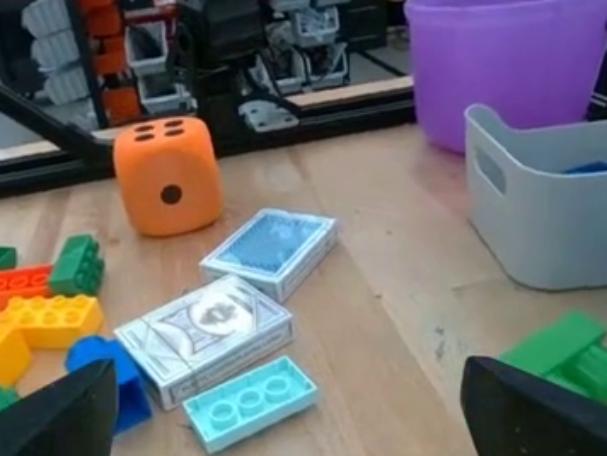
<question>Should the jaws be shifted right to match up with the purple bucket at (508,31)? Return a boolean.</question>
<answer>true</answer>
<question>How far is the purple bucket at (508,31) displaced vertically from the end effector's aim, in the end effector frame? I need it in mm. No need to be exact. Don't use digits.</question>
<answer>up ninety millimetres</answer>
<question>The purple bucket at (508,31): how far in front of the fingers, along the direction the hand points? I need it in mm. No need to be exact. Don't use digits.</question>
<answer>three hundred eighty-two millimetres</answer>
